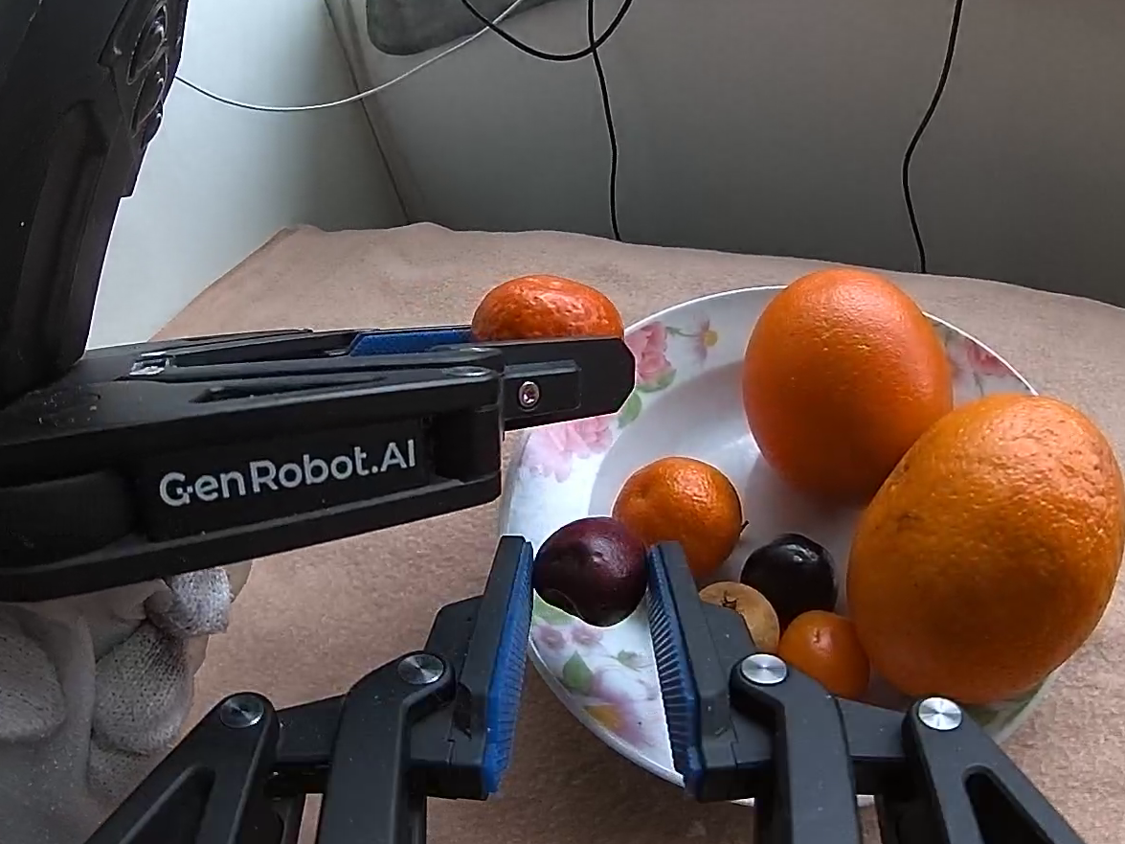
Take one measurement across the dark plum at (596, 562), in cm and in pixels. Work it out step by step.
Real size ≈ 2.2 cm
Edge pixels: (570, 614), (618, 519)
Apparent size = sqrt((618 - 570)^2 + (614 - 519)^2) = 106 px
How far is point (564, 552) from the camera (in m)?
0.113
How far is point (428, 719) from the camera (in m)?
0.070
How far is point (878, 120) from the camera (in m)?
0.321
